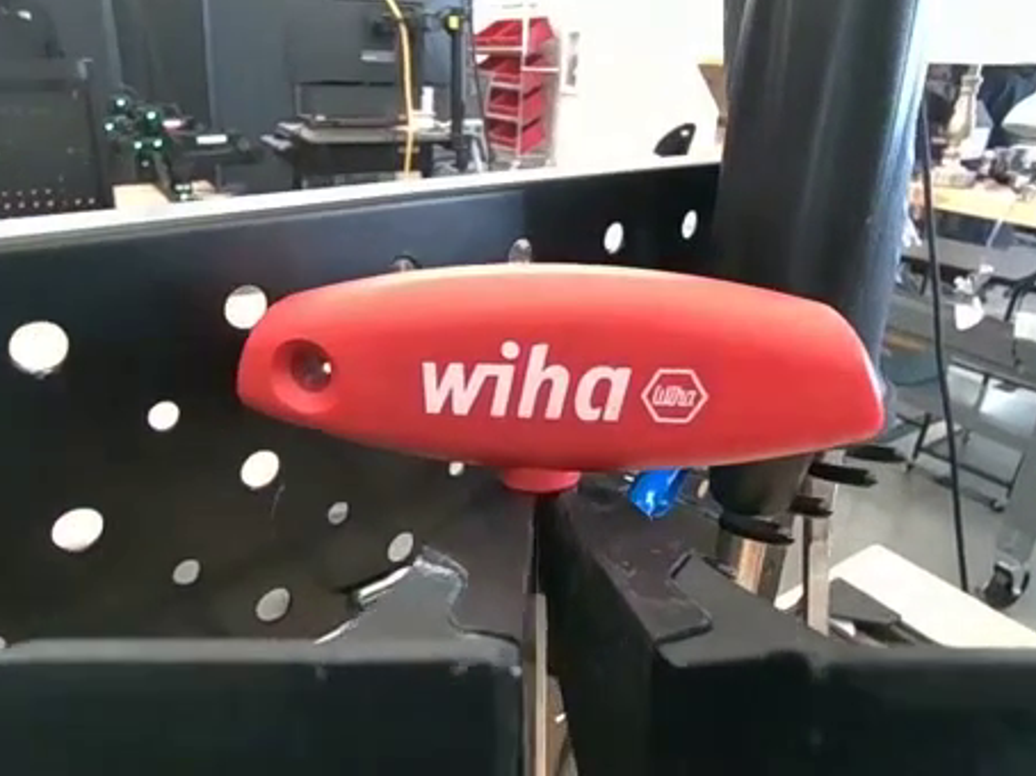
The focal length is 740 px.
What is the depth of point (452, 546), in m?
0.077
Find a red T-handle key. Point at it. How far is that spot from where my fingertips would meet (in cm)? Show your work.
Where the fingertips would meet: at (542, 501), depth ≈ 11.0 cm
Red T-handle key: at (546, 373), depth ≈ 8.8 cm
Ahead = object depth - fingertip depth = 8.8 - 11.0 = -2.2 cm
Right of the fingertips ≈ -0.1 cm
Down from the fingertips ≈ -1.9 cm
Distance = √(ahead² + right² + down²) = √((-2.2)² + (-0.1)² + (-1.9)²) = 2.9 cm
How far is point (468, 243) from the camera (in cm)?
11.8
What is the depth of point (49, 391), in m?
0.083
